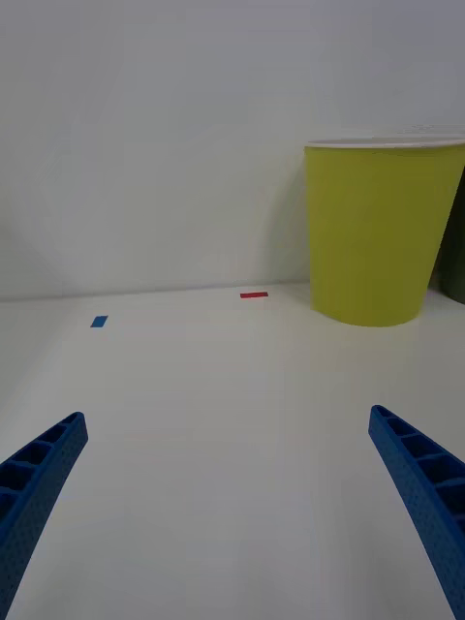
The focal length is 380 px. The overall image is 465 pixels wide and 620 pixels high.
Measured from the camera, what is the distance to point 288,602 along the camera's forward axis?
210mm

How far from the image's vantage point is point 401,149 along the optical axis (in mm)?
393

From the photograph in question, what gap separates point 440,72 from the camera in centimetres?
54.4

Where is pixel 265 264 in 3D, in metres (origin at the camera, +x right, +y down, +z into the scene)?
(0.060, -0.081, 0.655)

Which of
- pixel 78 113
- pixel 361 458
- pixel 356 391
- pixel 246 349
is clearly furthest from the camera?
pixel 78 113

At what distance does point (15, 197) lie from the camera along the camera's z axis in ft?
1.890

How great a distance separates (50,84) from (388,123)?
0.487 m

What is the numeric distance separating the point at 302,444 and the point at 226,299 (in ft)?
1.070

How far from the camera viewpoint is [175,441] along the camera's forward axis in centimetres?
33.5

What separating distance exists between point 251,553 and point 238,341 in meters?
0.281

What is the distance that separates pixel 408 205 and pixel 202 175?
0.300 m

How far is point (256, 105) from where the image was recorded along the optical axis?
1.783 ft

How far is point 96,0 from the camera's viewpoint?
0.479 metres

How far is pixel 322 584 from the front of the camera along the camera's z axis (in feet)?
0.712

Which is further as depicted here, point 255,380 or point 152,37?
point 152,37

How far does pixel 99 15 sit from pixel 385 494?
2.046 ft

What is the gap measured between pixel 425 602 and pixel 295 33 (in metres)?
0.618

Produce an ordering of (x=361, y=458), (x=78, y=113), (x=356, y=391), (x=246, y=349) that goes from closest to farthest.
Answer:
1. (x=361, y=458)
2. (x=356, y=391)
3. (x=246, y=349)
4. (x=78, y=113)

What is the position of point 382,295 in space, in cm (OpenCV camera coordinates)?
(19.6, -2.1, 49.3)

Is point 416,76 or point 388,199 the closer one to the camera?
point 388,199

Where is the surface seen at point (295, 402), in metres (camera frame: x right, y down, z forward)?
(0.064, 0.090, 0.378)

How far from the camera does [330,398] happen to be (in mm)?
381

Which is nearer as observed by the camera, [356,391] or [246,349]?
[356,391]
